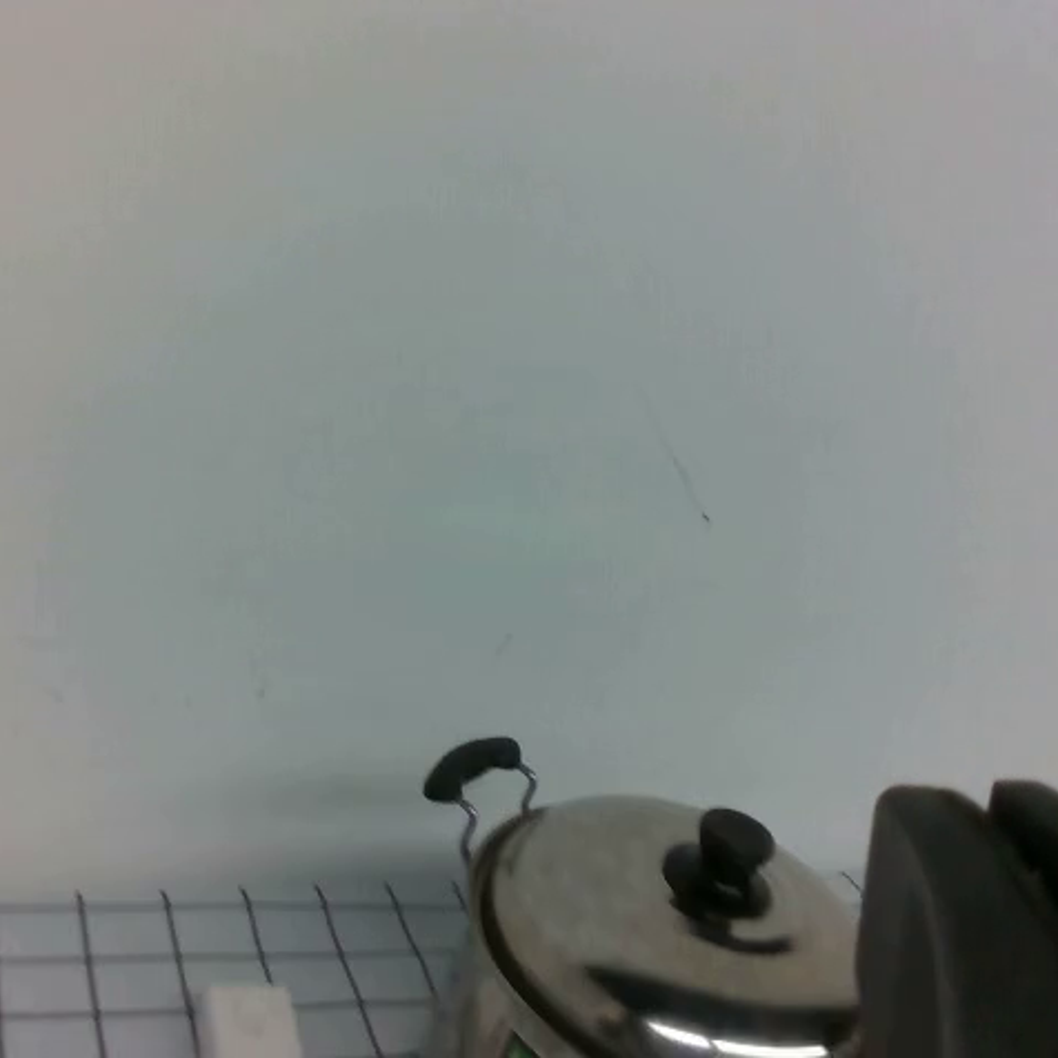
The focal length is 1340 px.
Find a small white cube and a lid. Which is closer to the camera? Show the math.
Small white cube: at (250, 1023), depth ≈ 67.8 cm
Lid: at (654, 919), depth ≈ 58.0 cm
Comparison: 58.0 < 67.8
Closer to the camera: lid
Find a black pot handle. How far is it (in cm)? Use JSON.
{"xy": [472, 759], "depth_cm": 75.6}
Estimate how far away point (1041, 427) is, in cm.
84.1
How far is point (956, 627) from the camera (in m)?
0.900
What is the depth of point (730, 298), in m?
0.732
